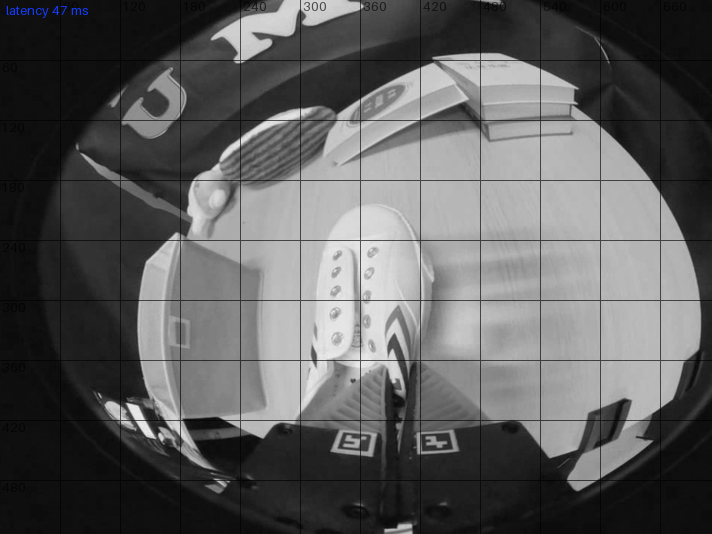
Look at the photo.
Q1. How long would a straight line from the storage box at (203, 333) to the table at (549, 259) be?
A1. 427 millimeters.

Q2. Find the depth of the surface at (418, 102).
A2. 257 millimeters.

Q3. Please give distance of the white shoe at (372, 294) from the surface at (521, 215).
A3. 214 millimeters.

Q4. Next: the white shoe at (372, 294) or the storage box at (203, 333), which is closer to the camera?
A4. The white shoe.

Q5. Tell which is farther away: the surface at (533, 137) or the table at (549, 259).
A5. The surface at (533, 137).

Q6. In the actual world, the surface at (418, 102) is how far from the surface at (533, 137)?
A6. 200 millimeters.

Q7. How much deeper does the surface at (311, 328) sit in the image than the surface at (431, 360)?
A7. 83 millimeters.

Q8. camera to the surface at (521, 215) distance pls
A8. 225 millimeters.

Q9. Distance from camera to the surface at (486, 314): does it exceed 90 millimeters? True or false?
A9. True.

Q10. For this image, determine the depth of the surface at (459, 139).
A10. 315 millimeters.

